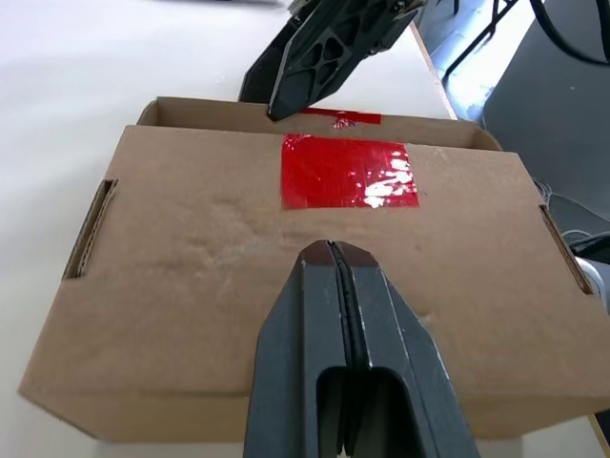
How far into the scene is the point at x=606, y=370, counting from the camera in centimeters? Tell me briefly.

Somewhere near 10 cm.

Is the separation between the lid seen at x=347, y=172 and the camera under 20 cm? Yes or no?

yes

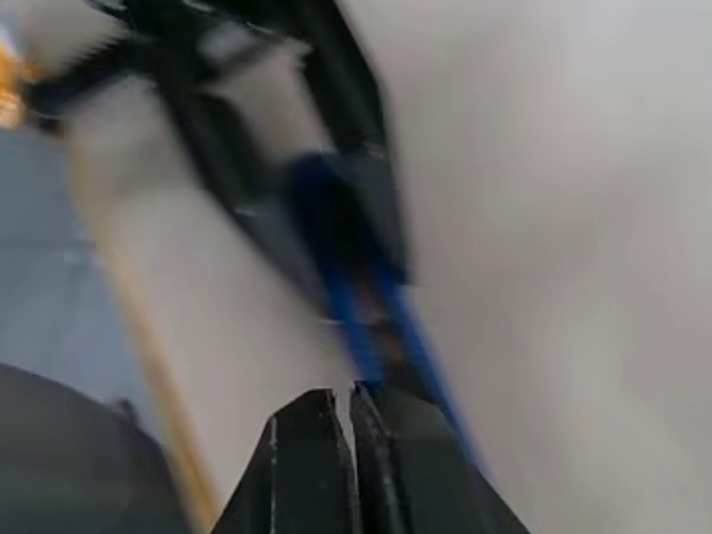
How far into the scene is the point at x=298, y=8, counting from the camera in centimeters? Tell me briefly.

Somewhere near 16 cm.

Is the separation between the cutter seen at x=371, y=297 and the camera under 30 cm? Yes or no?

yes

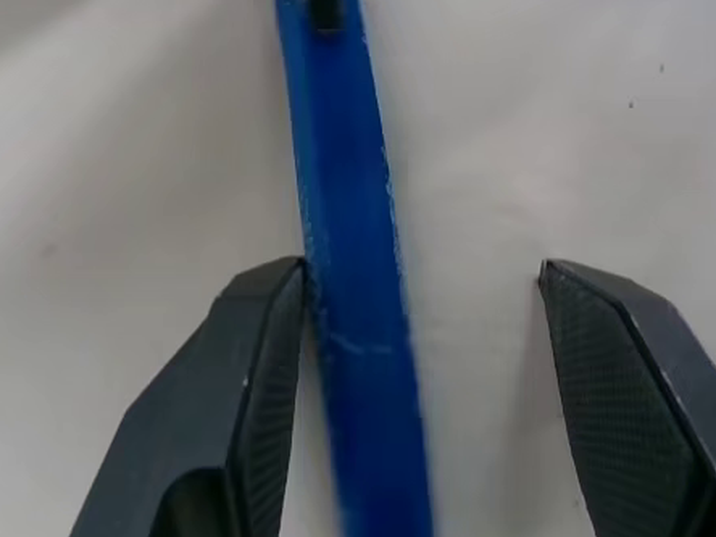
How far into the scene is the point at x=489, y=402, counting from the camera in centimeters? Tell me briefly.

Somewhere near 10 cm.

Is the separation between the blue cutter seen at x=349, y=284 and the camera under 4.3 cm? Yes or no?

no

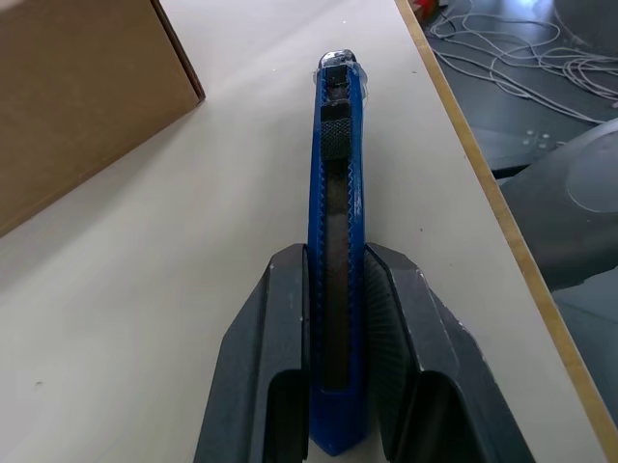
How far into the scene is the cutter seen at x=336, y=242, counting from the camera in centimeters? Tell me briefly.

Somewhere near 10 cm.

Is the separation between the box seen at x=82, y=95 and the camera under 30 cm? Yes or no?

yes

